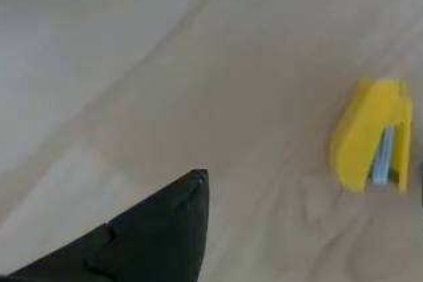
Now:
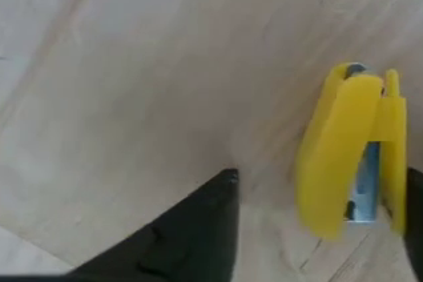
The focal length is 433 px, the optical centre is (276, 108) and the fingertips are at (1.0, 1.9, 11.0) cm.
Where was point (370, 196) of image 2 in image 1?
[385, 162]
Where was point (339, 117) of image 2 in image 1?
[366, 104]
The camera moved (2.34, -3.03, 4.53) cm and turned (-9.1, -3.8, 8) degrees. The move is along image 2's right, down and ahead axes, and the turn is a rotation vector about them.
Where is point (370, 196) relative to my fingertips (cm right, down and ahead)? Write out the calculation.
Match in image 1: (385, 162)
Lens distortion: small
Without the rotation = (385, 162) rotated by (9.1, 3.8, -8) degrees = (417, 76)
Disparity in y = 76 − 196 = -120 px
Pixels from centre = 76 − 108 = -32 px
Depth = (focal length × move down − pixels from centre × move ahead) ÷ disparity = (433 × (-3.03) − (-32) × 4.53) ÷ (-120) = (-1311.99 − (-144.96)) ÷ (-120) = -1167.03 ÷ (-120) = 9.7 cm
Right of the camera = (x − centre x) × depth ÷ focal length = (370 − 276) × 9.7 ÷ 433 = 2.1 cm
Down from the camera = (y − centre y) × depth ÷ focal length = (196 − 108) × 9.7 ÷ 433 = 2.0 cm
Offset = (right, down, depth) − fingertips = (2.1, 2.0, 9.7) − (1.0, 1.9, 11.0) = (1.1, 0.1, -1.3) cm
Would the fingertips close on that exact spot? yes
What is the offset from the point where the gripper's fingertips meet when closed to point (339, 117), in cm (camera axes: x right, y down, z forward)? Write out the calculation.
Match in image 1: (366, 104)
Lens distortion: small
Without the rotation = (366, 104) rotated by (9.1, 3.8, -8) degrees = (392, 19)
Disparity in y = 19 − 117 = -98 px
Pixels from centre = 19 − 108 = -89 px
Depth = (focal length × move down − pixels from centre × move ahead) ÷ disparity = (433 × (-3.03) − (-89) × 4.53) ÷ (-98) = (-1311.99 − (-403.17)) ÷ (-98) = -908.82 ÷ (-98) = 9.3 cm
Right of the camera = (x − centre x) × depth ÷ focal length = (339 − 276) × 9.3 ÷ 433 = 1.4 cm
Down from the camera = (y − centre y) × depth ÷ focal length = (117 − 108) × 9.3 ÷ 433 = 0.2 cm
Offset = (right, down, depth) − fingertips = (1.4, 0.2, 9.3) − (1.0, 1.9, 11.0) = (0.4, -1.7, -1.7) cm
Would the fingertips close on that exact spot? no
